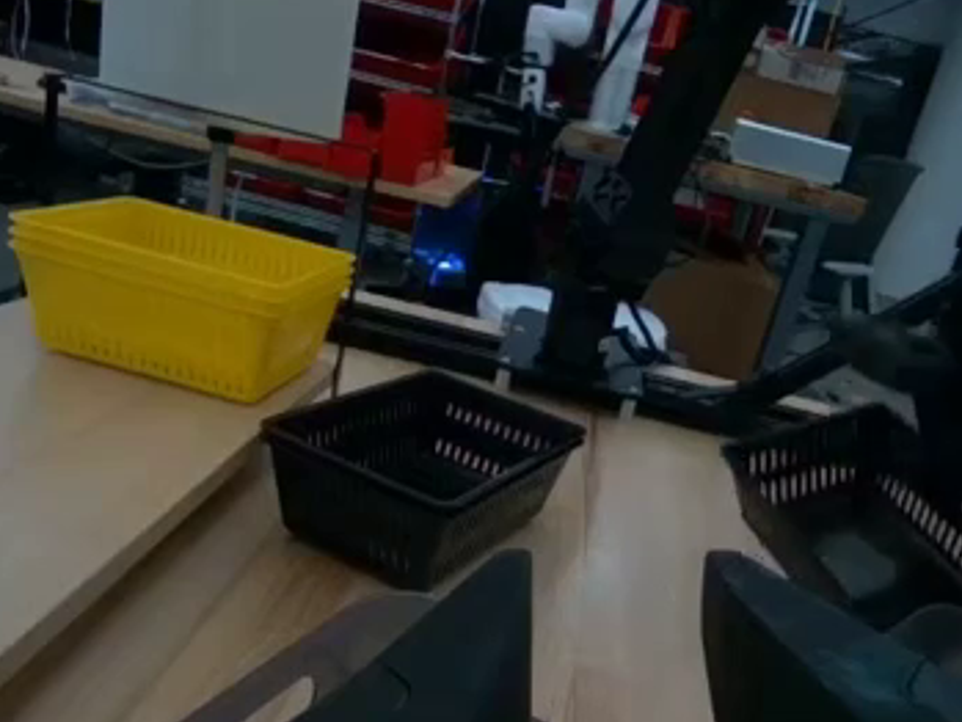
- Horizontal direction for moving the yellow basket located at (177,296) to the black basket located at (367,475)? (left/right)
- Right
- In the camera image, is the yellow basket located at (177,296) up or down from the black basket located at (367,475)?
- Up
